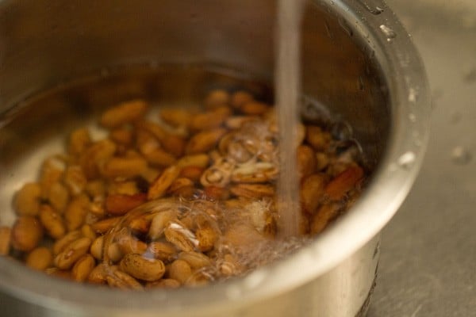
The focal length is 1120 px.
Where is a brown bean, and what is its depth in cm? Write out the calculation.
Position in the image: (124, 113)
Edge pixels: (101, 122), (147, 105)
Size in the image = sqrt((147 - 101)^2 + (122 - 105)^2) = 49 px
Real size ≈ 1.7 cm
Distance from the camera = focal length * real size / size in the image = 1120 * 1.7 / 49 = 38.9 cm
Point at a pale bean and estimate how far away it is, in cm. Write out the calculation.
Position in the image: (143, 267)
Edge pixels: (120, 261), (164, 273)
Size in the image = sqrt((164 - 120)^2 + (273 - 261)^2) = 46 px
Real size ≈ 1.2 cm
Distance from the camera = focal length * real size / size in the image = 1120 * 1.2 / 46 = 29.2 cm
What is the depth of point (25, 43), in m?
0.354
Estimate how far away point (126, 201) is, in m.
0.343
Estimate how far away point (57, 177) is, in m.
0.362
